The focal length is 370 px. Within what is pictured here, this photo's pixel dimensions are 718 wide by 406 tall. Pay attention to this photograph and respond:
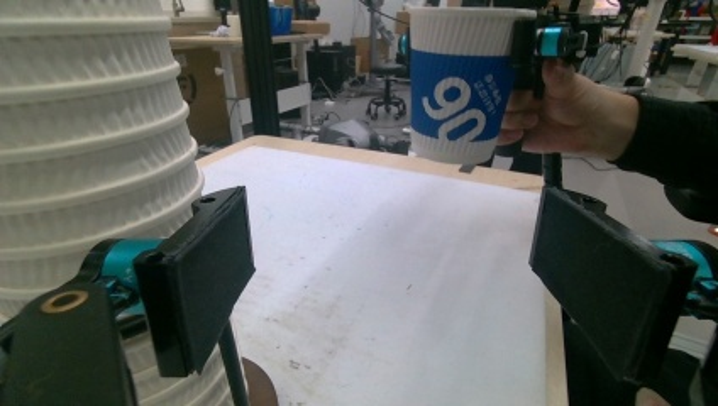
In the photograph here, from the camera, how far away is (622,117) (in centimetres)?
31.3

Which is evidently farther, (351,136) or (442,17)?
(351,136)

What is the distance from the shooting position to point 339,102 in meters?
3.849

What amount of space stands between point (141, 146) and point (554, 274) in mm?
123

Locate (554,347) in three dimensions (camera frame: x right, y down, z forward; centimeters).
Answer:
(14.6, 10.8, 27.3)

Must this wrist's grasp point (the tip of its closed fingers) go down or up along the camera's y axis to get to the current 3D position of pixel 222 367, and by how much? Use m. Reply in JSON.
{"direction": "down", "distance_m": 0.069}

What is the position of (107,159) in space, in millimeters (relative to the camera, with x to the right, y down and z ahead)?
(-74, -13, 107)

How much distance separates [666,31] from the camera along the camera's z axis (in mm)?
3675

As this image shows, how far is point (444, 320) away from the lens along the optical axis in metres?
0.298

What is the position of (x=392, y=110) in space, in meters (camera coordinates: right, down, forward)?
(0.305, -0.865, 3.451)

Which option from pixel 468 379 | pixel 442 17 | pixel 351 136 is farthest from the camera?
pixel 351 136

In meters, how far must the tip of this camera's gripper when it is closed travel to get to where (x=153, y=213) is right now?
0.079

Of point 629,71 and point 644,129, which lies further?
point 629,71

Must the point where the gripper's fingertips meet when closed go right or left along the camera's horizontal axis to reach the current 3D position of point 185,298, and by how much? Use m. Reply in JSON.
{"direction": "left", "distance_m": 0.043}

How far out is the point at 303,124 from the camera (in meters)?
2.940

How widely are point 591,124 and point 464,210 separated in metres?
0.184

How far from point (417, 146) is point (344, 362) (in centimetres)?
16.1

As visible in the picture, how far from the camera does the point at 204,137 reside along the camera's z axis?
2.711m

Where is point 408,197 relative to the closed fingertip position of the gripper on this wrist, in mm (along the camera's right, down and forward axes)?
(58, -15, 387)

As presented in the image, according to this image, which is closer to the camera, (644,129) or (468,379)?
(468,379)

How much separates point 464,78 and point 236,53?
2.307 m

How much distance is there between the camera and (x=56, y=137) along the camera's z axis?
0.097 meters

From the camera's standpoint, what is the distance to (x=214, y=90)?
2.627 meters

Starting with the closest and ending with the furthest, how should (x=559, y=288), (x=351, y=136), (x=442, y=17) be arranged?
(x=559, y=288), (x=442, y=17), (x=351, y=136)

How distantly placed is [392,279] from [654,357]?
0.943 ft

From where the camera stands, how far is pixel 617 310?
0.067 meters

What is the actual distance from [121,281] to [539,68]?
0.891ft
